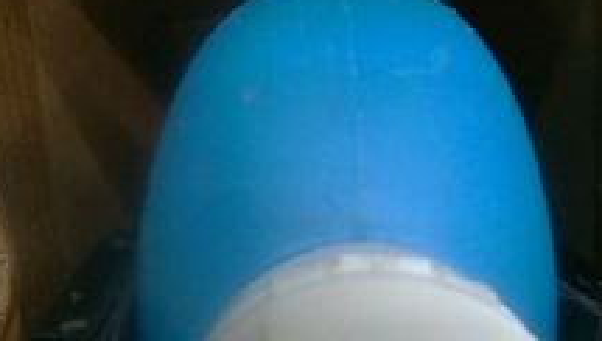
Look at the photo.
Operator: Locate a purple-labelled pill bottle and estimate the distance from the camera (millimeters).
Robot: no purple-labelled pill bottle in view
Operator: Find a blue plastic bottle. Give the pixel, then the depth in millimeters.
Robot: (345, 157), 69 millimeters
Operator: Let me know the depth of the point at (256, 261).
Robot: roughly 66 millimeters
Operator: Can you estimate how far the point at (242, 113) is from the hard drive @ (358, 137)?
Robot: not in this picture
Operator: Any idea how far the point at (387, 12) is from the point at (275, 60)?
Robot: roughly 17 millimeters
